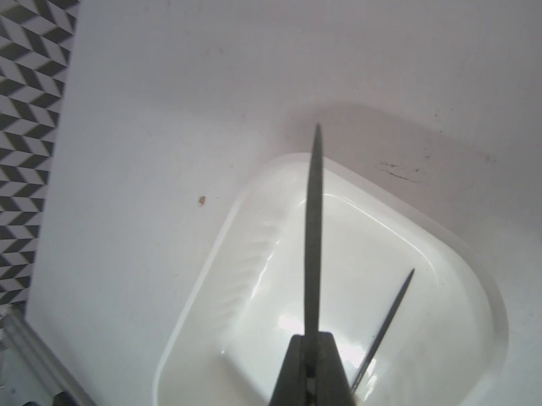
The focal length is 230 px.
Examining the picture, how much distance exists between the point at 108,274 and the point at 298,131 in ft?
1.02

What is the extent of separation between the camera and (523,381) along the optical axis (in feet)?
0.43

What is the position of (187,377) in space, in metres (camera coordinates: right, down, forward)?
(-0.072, 0.143, 0.203)

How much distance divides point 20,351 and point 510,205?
69.7cm

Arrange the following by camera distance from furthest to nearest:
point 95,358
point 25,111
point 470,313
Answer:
point 25,111 → point 95,358 → point 470,313

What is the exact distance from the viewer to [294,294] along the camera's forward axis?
0.20 meters

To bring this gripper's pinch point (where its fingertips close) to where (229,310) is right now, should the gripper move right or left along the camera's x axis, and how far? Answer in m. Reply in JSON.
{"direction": "left", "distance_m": 0.047}

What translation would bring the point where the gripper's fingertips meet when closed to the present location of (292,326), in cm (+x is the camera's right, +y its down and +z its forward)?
(1.1, 5.1, 10.7)

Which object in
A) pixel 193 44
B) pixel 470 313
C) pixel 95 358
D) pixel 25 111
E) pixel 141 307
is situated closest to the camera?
pixel 470 313

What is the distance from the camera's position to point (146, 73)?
303 mm

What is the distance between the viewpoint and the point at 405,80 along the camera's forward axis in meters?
0.17

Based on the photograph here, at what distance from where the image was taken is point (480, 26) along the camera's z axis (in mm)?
151

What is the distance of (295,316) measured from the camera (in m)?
0.20

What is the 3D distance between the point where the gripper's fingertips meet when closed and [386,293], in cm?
11.1

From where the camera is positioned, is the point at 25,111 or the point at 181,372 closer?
the point at 181,372

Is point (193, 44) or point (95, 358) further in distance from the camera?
point (95, 358)

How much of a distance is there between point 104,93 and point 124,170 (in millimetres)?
115

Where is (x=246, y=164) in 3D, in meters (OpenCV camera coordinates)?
(-0.023, -0.035, 0.230)

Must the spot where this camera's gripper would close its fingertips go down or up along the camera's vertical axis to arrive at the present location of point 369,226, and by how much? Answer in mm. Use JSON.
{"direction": "up", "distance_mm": 35}

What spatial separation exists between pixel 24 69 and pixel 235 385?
1.632ft

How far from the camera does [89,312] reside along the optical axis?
1.133 ft

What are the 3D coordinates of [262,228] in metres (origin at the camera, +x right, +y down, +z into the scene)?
(-0.006, 0.023, 0.211)

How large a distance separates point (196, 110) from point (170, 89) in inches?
1.98

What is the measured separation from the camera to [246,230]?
0.641ft

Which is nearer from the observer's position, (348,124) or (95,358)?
(348,124)

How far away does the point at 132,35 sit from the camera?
1.044ft

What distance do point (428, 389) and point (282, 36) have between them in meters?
0.30
